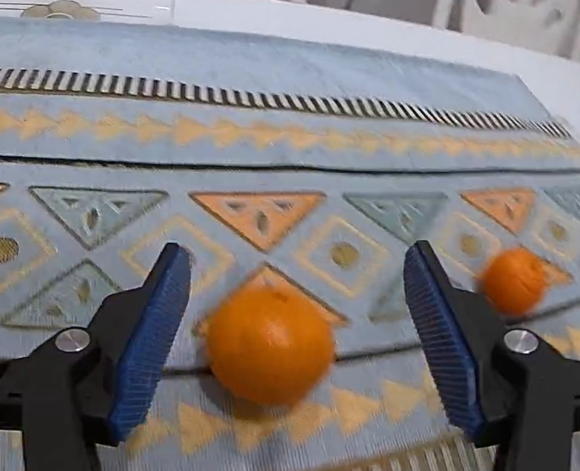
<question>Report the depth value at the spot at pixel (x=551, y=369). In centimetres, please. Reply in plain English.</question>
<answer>The distance from the camera to the spot at pixel (x=551, y=369) is 7 centimeters.</answer>
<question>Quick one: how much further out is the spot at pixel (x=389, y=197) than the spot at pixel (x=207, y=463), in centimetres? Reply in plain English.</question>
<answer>The depth of the spot at pixel (x=389, y=197) exceeds that of the spot at pixel (x=207, y=463) by 12 centimeters.</answer>
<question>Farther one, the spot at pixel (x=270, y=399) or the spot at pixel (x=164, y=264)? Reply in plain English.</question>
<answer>Of the spot at pixel (x=270, y=399) and the spot at pixel (x=164, y=264), the camera is farther from the spot at pixel (x=270, y=399).</answer>
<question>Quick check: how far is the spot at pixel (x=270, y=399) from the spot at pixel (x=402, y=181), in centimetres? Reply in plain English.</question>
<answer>Measured point to point, the spot at pixel (x=270, y=399) and the spot at pixel (x=402, y=181) are 20 centimeters apart.</answer>
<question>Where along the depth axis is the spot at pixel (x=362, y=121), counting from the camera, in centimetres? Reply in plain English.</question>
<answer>By my estimate, the spot at pixel (x=362, y=121) is 36 centimeters from the camera.</answer>
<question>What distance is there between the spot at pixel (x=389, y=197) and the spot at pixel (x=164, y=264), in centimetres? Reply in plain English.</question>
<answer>The actual distance between the spot at pixel (x=389, y=197) and the spot at pixel (x=164, y=264) is close to 24 centimeters.</answer>
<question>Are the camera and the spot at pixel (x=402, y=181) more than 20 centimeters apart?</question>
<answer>Yep.</answer>
